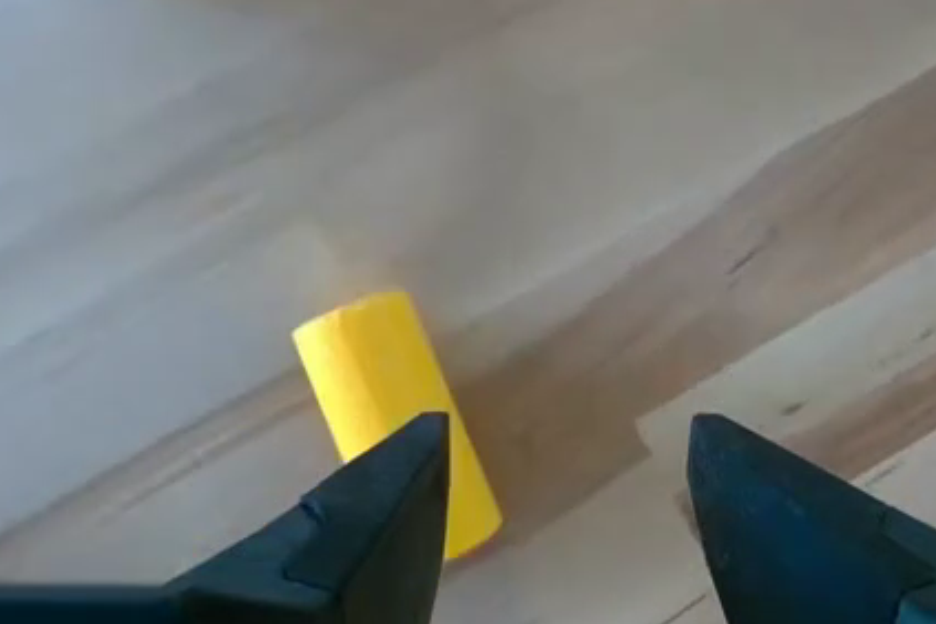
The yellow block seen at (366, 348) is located 0.065m from the end effector's fingertips.
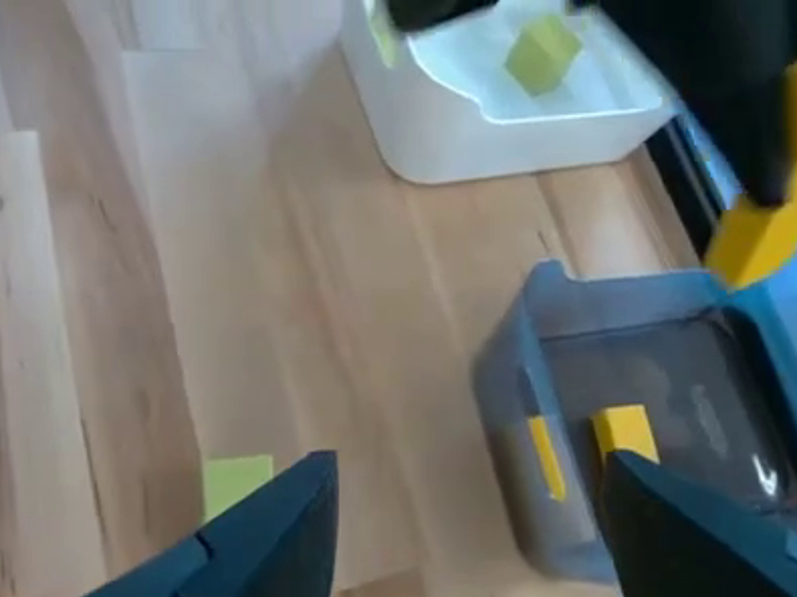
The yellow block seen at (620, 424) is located 0.248m from the end effector's fingertips.
